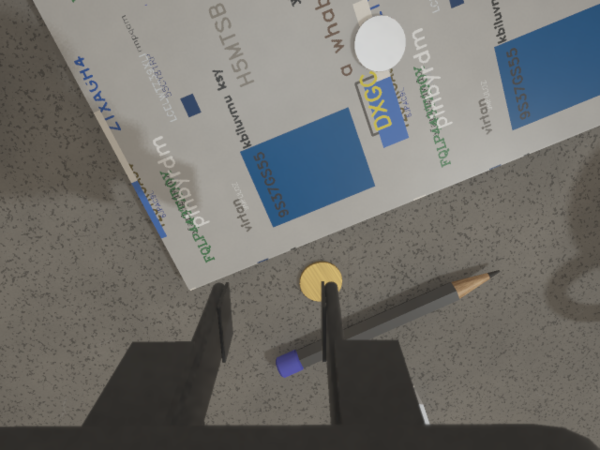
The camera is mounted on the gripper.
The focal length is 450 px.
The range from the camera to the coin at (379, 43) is 171 mm.
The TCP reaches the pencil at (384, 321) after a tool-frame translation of 46 mm right, 47 mm down and 66 mm forward.
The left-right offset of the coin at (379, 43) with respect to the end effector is 36 mm right.
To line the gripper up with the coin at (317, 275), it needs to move 14 mm right.
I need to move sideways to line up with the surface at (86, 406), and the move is 99 mm left.
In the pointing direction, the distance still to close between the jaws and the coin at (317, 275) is 71 mm.
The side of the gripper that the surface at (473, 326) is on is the right.
